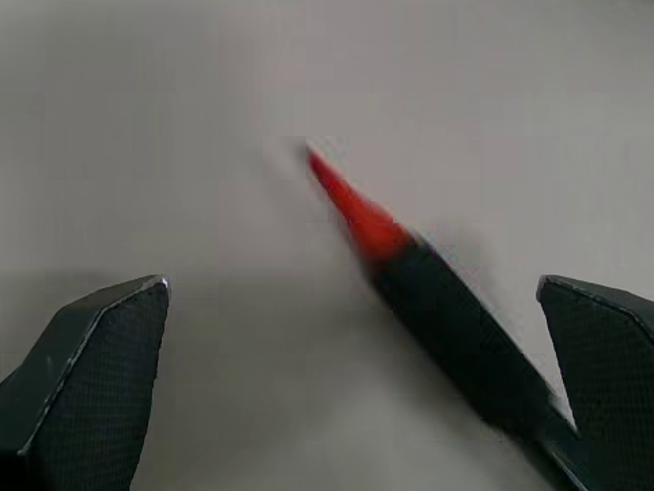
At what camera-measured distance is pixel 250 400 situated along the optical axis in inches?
4.15

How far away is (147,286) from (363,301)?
0.049 meters

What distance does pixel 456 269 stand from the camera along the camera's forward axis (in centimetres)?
12.5

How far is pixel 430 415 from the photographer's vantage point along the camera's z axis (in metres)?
0.113

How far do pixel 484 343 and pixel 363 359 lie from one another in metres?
0.025

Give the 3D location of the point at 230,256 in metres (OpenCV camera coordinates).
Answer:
(-0.021, 0.002, 0.116)

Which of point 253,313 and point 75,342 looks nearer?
point 75,342

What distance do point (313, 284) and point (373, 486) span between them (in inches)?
1.67

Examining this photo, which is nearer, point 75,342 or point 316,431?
point 75,342

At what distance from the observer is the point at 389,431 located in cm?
11.0

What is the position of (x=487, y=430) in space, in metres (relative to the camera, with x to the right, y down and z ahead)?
(0.034, 0.039, 0.114)

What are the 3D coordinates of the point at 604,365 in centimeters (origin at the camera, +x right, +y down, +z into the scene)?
(4.1, 1.8, 7.9)

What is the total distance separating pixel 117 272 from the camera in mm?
109

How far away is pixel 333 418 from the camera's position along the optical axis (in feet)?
0.357

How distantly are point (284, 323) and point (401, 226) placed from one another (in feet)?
0.114

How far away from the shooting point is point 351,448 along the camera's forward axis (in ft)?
0.353

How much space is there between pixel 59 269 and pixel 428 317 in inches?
3.03

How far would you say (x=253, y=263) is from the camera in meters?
0.117

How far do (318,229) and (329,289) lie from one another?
0.014 metres

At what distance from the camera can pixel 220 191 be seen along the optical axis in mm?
121

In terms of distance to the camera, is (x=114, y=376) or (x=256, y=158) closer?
(x=114, y=376)
